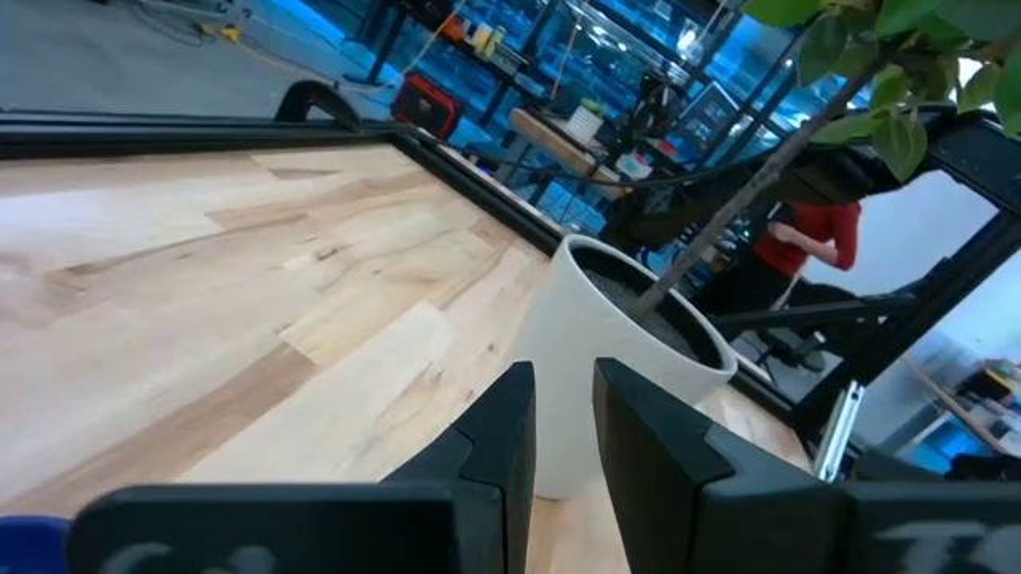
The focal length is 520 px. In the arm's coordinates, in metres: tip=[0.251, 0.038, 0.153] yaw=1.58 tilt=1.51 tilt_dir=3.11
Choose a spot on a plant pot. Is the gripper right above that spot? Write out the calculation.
Plant pot: pixel (576, 332)
Spot straight below the gripper: below the image
Offset right in the image: about 0.058 m
Offset up in the image: about 0.156 m
Image right, in the arm's axes = (cos(yaw), sin(yaw)) = (cos(1.58), sin(1.58)) = (-0.009, 1.000)
Image up, in the arm's axes = (-sin(yaw), cos(yaw)) = (-1.000, -0.009)
Move = offset right * image right + offset up * image up = 0.058 * (-0.009, 1.000) + 0.156 * (-1.000, -0.009) = (-0.157, 0.057) m
New position = tip + move = (0.251, 0.038) + (-0.157, 0.057) = (0.094, 0.095) m
Distance to move = sqrt((-0.157)^2 + 0.057^2) = 0.167 m
Lined up (within 0.02 m)? 0.167 >= 0.02, so no
